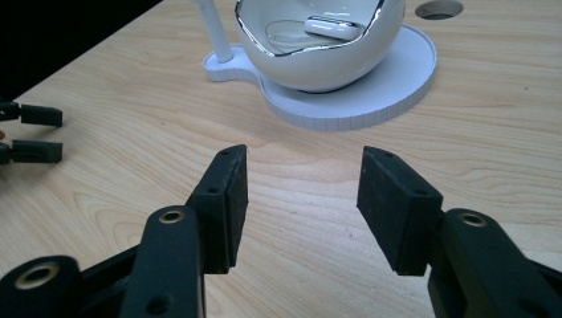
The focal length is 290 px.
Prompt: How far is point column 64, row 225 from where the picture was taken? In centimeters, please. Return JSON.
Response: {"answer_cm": 25.1}

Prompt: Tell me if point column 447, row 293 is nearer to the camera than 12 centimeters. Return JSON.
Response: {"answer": true}

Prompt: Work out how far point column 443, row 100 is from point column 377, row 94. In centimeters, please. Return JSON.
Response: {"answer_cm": 5.5}

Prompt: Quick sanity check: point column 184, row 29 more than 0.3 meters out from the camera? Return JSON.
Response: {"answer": true}

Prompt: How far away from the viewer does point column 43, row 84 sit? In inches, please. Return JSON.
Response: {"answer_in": 18.8}

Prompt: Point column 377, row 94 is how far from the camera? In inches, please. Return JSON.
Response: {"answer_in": 9.5}

